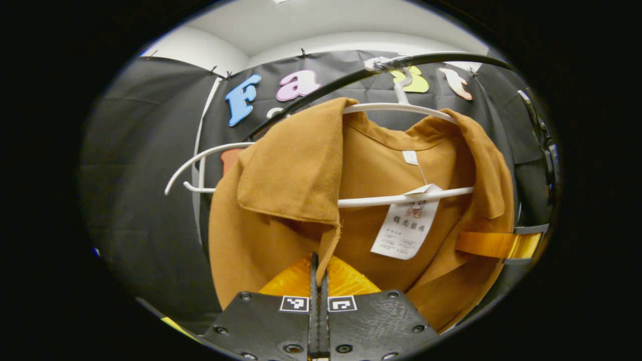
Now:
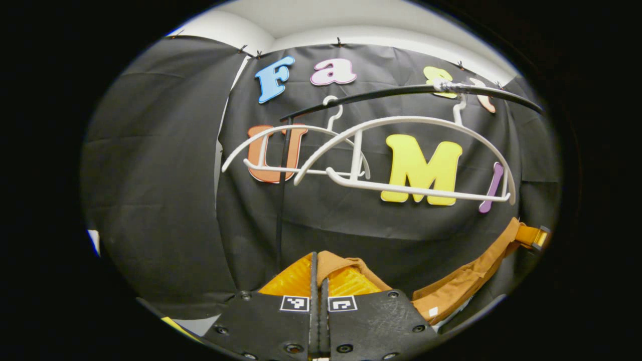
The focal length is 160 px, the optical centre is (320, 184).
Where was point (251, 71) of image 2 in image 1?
[222, 94]
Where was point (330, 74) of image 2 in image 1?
[294, 88]
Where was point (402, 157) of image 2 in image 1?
hidden
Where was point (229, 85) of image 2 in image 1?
[201, 109]
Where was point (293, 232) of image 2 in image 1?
hidden
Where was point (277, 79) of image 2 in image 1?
[245, 99]
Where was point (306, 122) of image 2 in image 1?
hidden
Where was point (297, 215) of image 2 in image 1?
hidden
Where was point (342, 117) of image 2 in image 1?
hidden
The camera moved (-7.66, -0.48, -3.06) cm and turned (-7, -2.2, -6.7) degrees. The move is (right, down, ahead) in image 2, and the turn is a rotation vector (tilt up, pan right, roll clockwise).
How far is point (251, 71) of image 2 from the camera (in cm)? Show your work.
In image 1: (222, 94)
Lens distortion: too large to triangulate
Depth by eye ≈ 62.6 cm
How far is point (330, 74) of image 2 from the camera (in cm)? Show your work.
In image 1: (294, 88)
Lens distortion: too large to triangulate
Depth by eye ≈ 56.7 cm
